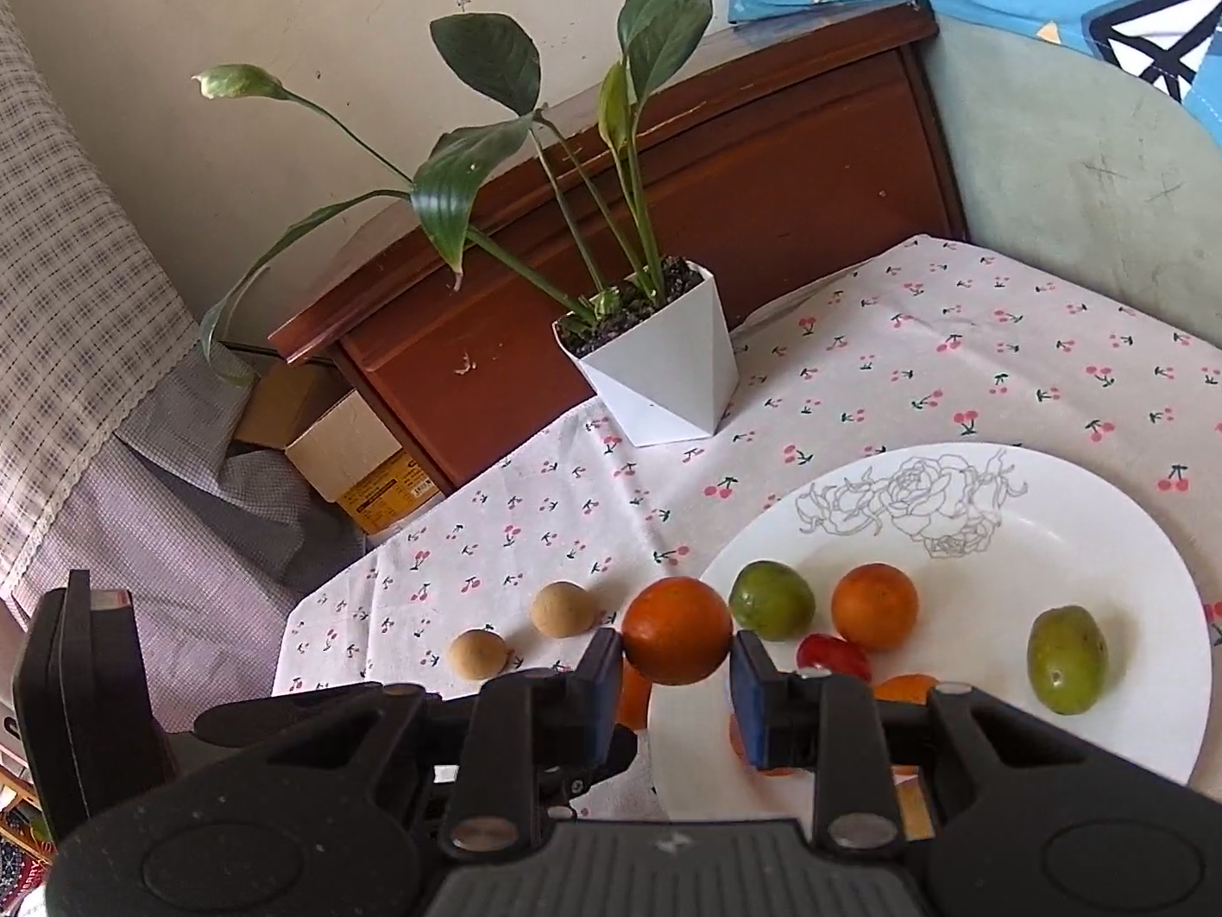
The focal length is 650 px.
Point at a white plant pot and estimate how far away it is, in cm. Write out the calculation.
Location: (664, 378)
Endpoints: (610, 414), (727, 332)
Apparent span = sqrt((727 - 610)^2 + (414 - 332)^2) = 143 px
Physical span ≈ 8.1 cm
Depth = focal length * physical span / apparent span = 650 * 8.1 / 143 = 36.8 cm
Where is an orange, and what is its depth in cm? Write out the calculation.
Location: (678, 628)
Endpoints: (620, 630), (731, 630)
Apparent span = 731 - 620 = 111 px
Physical span ≈ 2.4 cm
Depth = focal length * physical span / apparent span = 650 * 2.4 / 111 = 14.1 cm
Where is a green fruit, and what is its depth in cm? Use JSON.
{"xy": [1067, 654], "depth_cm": 16.1}
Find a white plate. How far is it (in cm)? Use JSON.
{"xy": [999, 534], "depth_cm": 22.8}
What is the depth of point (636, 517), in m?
0.337
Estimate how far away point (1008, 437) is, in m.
0.265
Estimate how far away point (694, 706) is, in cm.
23.0
